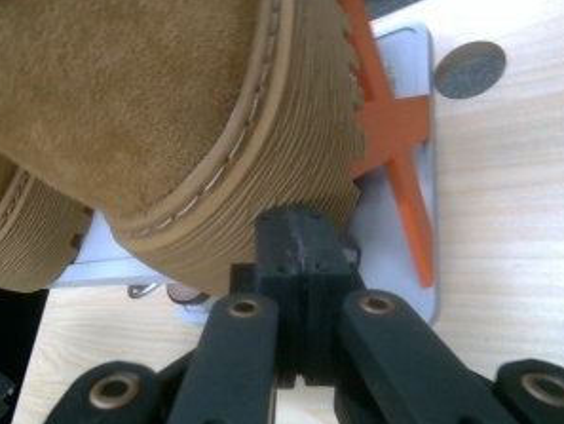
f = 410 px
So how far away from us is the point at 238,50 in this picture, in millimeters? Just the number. 115
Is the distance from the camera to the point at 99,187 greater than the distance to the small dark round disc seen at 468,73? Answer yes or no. no
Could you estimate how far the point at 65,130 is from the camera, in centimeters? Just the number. 11.7
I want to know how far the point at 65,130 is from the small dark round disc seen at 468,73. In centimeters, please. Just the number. 29.2
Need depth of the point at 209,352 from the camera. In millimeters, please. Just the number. 61
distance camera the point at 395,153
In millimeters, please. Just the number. 233
